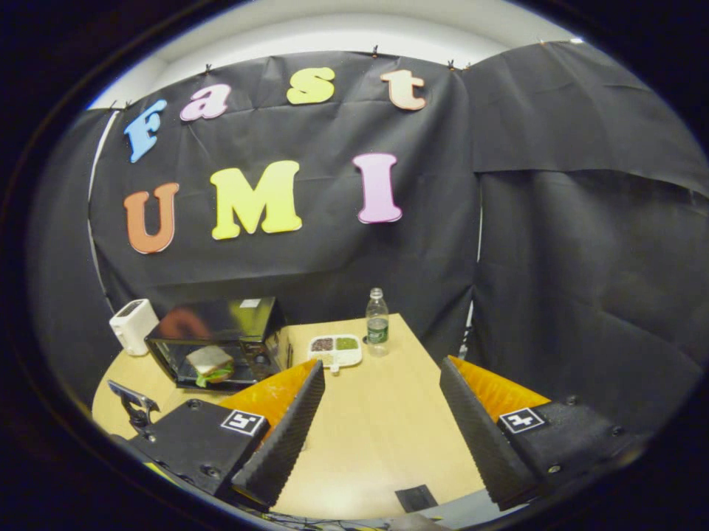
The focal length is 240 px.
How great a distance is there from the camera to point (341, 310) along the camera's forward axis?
0.933m

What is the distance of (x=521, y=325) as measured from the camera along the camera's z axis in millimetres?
658

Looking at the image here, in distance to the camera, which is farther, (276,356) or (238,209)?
(238,209)

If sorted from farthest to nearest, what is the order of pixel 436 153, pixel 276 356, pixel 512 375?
1. pixel 436 153
2. pixel 512 375
3. pixel 276 356

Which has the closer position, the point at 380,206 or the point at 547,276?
the point at 547,276

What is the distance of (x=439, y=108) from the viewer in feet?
2.496

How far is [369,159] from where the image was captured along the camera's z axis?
802mm

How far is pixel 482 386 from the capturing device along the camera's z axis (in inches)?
3.67

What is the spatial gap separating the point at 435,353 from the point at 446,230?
669 mm

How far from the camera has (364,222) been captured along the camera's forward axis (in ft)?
2.833

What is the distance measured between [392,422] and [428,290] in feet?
2.205

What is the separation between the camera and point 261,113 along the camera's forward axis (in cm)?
71.5

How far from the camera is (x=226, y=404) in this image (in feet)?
0.268

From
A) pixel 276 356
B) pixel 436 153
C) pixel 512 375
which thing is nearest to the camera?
pixel 276 356

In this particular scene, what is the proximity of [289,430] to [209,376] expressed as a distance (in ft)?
1.794

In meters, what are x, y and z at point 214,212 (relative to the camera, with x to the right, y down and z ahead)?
(-0.544, -0.235, 0.788)

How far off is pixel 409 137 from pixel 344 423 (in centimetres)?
104.1

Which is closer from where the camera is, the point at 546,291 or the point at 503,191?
the point at 546,291

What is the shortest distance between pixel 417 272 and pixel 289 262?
1.657 ft

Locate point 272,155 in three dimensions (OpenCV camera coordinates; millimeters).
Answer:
(-318, -467, 775)

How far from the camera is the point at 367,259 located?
0.900 meters

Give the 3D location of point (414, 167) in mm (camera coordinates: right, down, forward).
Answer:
(223, -427, 824)

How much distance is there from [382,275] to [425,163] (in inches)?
21.17
